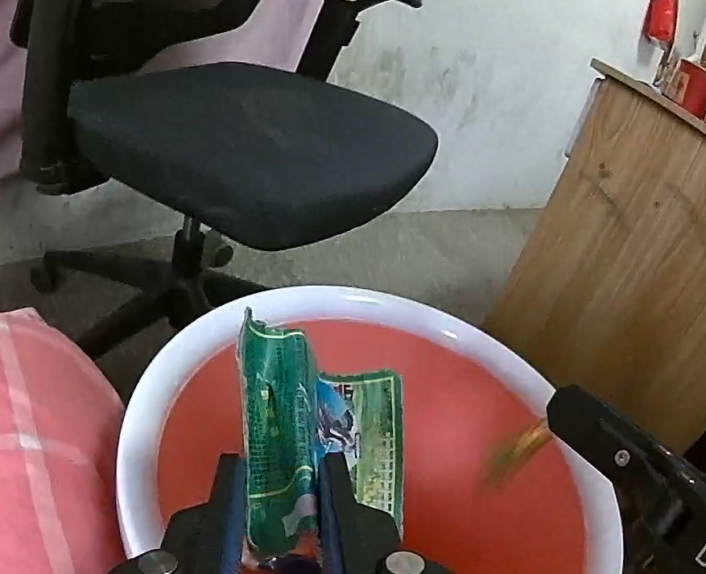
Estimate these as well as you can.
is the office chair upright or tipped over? upright
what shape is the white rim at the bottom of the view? round, like a ring
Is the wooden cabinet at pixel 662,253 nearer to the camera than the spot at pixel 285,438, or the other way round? The spot at pixel 285,438
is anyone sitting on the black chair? No, the chair seat is empty.
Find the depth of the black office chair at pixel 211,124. 455 millimeters
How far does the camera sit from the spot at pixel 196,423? 239 millimeters
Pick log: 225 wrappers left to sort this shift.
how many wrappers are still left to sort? There are 225 wrappers left to sort.
